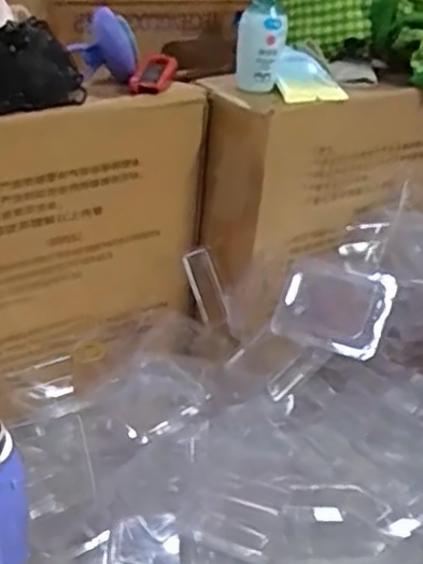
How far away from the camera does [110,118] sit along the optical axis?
609 millimetres

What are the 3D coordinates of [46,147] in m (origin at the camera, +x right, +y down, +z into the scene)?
(-0.128, -0.103, 0.577)

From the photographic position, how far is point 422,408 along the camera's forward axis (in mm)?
709

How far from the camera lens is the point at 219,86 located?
68.0 centimetres

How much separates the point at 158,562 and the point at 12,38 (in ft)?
1.35

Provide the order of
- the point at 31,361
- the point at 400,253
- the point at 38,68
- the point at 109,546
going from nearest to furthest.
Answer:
the point at 109,546, the point at 38,68, the point at 31,361, the point at 400,253

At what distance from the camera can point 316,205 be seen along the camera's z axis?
713mm

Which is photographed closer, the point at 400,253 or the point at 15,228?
the point at 15,228

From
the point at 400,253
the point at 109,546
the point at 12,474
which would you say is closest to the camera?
the point at 12,474

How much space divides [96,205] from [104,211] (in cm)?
1.0

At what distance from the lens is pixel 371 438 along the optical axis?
667 mm

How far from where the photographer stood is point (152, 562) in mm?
510

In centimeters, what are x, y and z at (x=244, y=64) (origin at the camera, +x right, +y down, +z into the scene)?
(2.7, -18.5, 67.0)

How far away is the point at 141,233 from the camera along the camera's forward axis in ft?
2.18

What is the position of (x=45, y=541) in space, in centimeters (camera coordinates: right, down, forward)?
(-12.3, 19.4, 52.0)

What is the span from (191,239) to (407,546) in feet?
1.07

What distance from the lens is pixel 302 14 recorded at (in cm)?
75.0

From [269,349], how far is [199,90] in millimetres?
231

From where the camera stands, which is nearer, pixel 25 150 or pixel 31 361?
pixel 25 150

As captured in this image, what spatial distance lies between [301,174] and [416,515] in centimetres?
30.7

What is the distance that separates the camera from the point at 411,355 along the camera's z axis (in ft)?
2.38

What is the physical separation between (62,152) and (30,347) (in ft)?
0.57

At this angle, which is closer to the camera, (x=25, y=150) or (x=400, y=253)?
(x=25, y=150)
